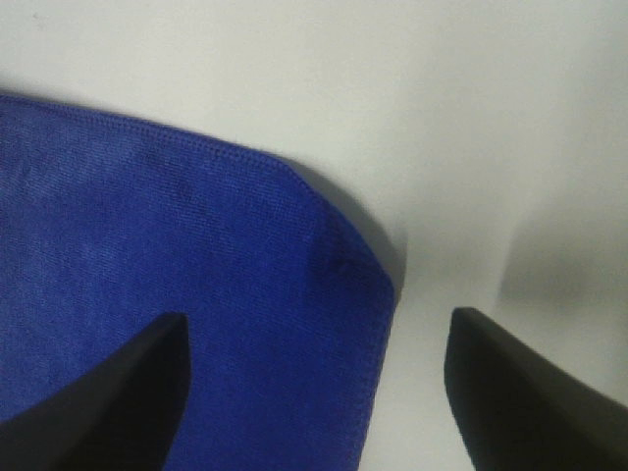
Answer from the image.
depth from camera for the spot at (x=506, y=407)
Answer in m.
About 0.090 m.
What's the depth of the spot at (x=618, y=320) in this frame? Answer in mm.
133 mm.
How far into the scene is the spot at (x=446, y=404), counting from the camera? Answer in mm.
That's 155 mm.
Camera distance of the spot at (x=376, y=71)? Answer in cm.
Approximately 14.8 cm.
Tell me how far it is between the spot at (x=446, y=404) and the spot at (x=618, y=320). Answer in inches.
Estimated: 2.2 in.
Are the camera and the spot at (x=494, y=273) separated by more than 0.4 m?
No.
